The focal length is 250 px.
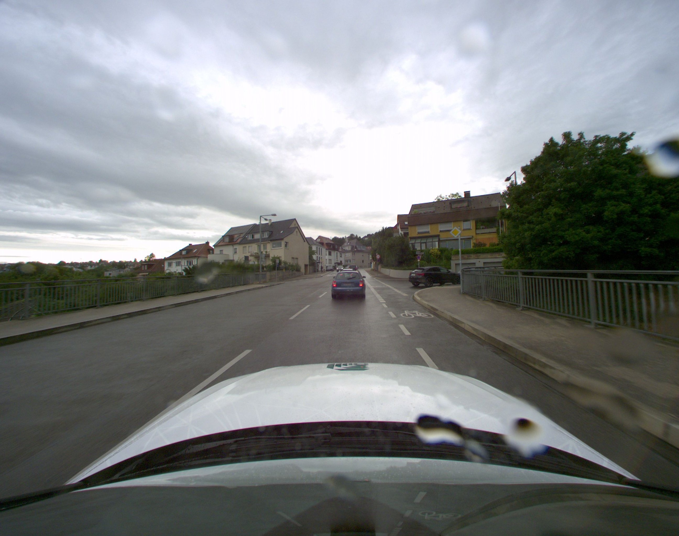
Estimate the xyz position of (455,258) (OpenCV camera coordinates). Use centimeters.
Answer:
(1409, -102, 3217)

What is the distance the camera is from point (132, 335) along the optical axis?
255 inches

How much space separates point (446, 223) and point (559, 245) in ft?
87.1

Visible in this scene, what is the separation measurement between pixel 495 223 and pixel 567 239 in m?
28.1

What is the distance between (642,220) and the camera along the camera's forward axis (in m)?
11.1

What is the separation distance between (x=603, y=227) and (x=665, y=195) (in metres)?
5.26

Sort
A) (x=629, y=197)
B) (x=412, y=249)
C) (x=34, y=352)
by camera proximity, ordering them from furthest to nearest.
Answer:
1. (x=412, y=249)
2. (x=629, y=197)
3. (x=34, y=352)

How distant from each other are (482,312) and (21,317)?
14.5 m

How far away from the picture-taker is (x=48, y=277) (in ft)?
254

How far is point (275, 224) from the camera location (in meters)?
56.5

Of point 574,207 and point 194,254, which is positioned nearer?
point 574,207

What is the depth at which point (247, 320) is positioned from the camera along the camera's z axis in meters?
7.99

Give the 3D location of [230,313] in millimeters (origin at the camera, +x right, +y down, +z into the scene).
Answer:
(-4308, 1741, 9595)

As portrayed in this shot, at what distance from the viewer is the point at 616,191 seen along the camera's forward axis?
11.7 meters

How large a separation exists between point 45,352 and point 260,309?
559 centimetres

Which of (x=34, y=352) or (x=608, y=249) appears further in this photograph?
(x=608, y=249)

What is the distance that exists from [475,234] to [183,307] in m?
36.7

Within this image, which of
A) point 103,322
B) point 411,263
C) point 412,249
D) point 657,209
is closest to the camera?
point 103,322

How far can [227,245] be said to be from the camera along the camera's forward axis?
184 ft

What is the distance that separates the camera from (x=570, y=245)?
12.5 m

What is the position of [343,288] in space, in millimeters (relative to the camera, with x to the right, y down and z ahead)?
(-22, 1022, 11981)

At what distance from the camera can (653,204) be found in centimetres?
1214
